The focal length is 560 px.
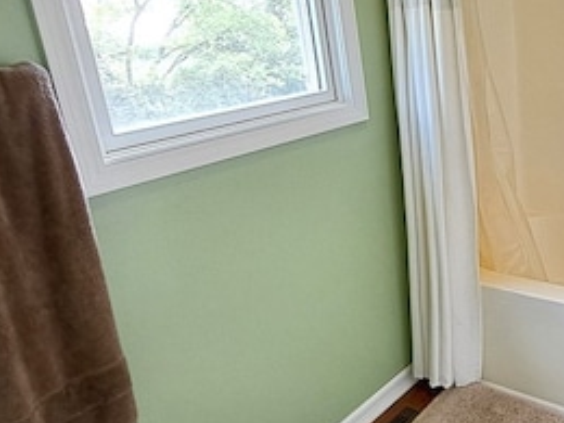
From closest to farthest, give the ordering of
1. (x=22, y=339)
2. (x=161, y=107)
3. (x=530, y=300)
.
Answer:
(x=22, y=339) → (x=161, y=107) → (x=530, y=300)

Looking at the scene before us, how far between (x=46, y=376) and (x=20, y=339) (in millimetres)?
85

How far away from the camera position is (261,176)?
1.51 m

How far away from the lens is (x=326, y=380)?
1766 millimetres

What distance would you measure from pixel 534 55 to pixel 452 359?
53.0 inches

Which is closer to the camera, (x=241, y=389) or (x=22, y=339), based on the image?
(x=22, y=339)

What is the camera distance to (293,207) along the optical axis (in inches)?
62.5

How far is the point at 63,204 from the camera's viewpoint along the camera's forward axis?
1135 mm

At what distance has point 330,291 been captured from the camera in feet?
5.66

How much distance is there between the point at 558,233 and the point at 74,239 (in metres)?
1.92

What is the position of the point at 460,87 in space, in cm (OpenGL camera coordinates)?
(55, 38, -160)

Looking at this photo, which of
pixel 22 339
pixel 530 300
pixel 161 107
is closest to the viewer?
pixel 22 339

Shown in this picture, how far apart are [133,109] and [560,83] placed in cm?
172

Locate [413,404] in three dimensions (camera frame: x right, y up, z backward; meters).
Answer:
(0.47, -0.68, -1.95)

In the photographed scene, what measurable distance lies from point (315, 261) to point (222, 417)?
0.46m

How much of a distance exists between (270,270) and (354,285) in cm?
35

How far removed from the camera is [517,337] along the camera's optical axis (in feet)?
5.72

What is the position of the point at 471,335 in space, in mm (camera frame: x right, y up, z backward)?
(647, -423, -1808)

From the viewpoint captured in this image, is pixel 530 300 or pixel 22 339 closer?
pixel 22 339

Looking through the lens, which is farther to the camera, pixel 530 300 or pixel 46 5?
pixel 530 300

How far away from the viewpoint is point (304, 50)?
5.36ft

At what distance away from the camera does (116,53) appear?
1.32 metres

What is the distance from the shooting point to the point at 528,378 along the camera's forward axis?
1.77m
